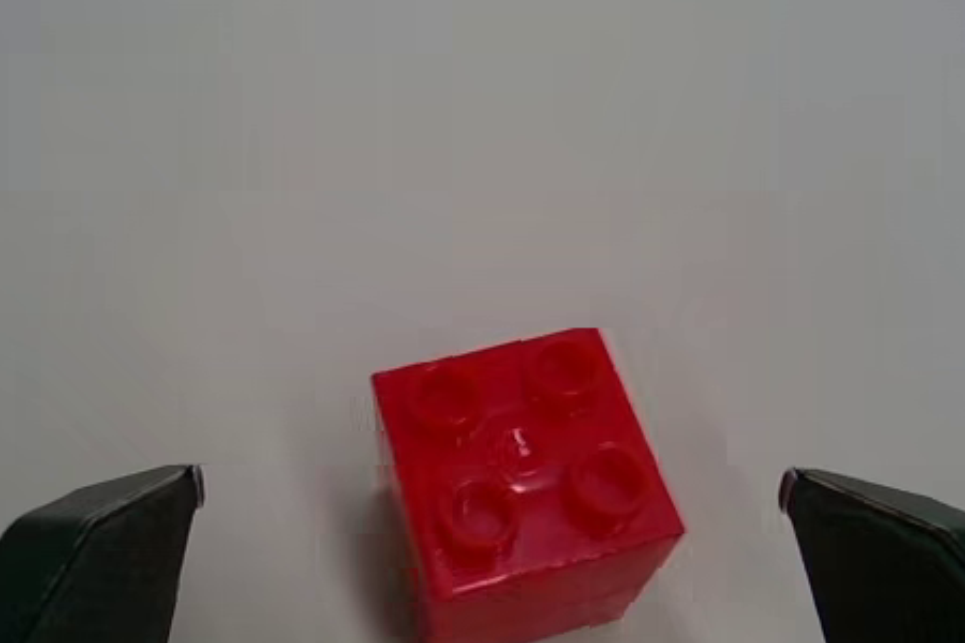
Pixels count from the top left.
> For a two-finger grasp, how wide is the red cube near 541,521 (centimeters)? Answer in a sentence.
The red cube near 541,521 has a width of 3.2 cm.
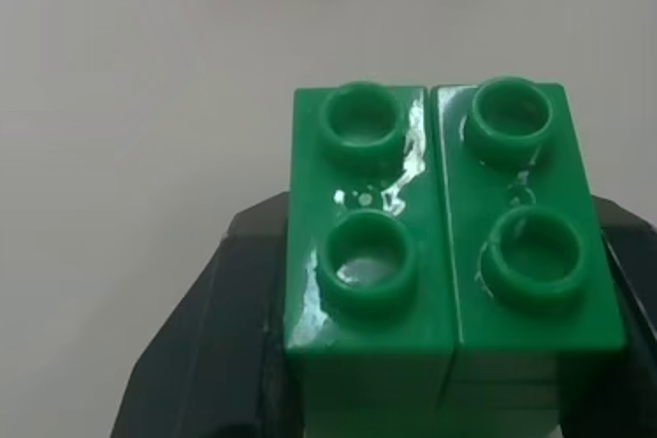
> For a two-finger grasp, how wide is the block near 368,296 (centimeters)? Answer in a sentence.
The block near 368,296 has a width of 1.6 cm.
